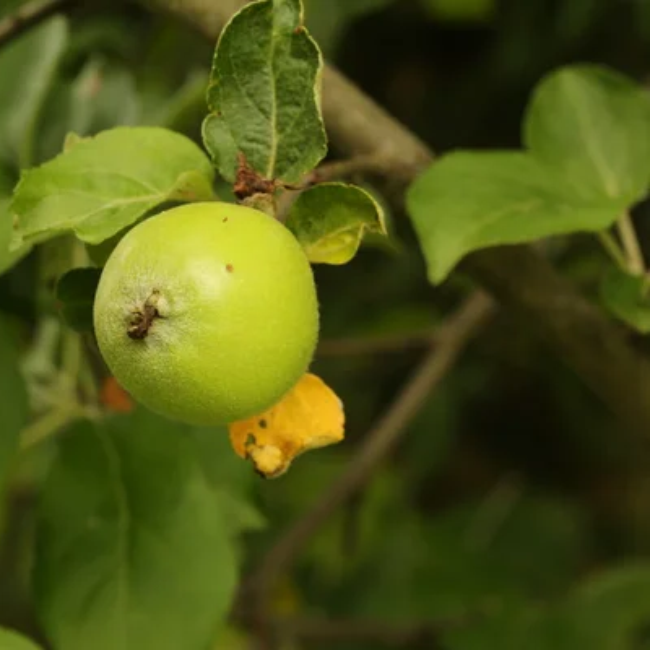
Point <151, 558> lies at roughly 35cm from the camera.
In camera coordinates, the yellowing leaf near <290, 428> has a depth of 30cm.
Point <447, 189> lies at roughly 34cm from the camera.
Between the green apple near <207, 312> and point <173, 533>, the lens is nearest to the green apple near <207, 312>.
The depth of point <509, 171> is 35cm.
